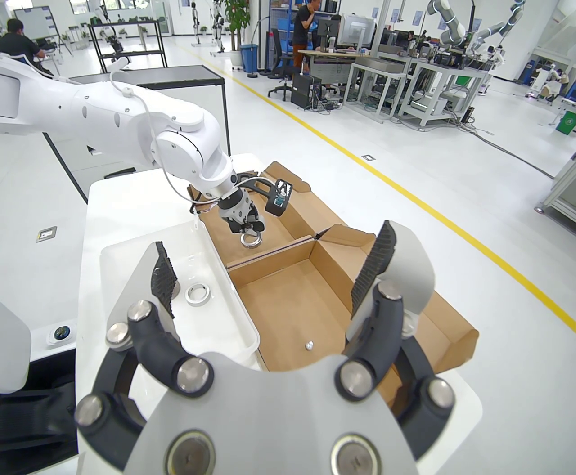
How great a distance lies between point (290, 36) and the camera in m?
4.290

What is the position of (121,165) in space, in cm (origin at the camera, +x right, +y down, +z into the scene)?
(-74.4, -30.9, 102.3)

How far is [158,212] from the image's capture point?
0.631 m

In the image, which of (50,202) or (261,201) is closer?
(261,201)

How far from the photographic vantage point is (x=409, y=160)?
2.416 m

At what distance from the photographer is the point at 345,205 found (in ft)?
5.876

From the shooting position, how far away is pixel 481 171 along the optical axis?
2348 mm

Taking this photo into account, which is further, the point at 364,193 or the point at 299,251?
the point at 364,193

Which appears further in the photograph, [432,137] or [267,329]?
[432,137]

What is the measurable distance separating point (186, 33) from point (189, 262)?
722.4 centimetres

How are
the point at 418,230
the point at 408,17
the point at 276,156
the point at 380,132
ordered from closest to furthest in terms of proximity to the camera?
the point at 418,230 → the point at 276,156 → the point at 380,132 → the point at 408,17

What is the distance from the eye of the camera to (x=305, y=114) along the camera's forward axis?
3282mm

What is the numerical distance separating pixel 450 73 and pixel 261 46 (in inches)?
161.95

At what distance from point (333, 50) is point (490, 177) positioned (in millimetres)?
3053

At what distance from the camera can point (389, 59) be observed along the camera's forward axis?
3.510 metres

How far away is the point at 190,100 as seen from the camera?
951 mm

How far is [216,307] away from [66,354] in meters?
0.577

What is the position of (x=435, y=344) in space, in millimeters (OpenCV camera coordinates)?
(339, 246, 442)

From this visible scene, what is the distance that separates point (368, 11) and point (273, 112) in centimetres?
434.7

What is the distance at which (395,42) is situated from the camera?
12.197 feet

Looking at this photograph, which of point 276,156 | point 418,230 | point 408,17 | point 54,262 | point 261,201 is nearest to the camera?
point 261,201

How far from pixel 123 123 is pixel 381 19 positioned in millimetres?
4860

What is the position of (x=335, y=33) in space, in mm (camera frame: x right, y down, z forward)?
(954, -3195, 3347)
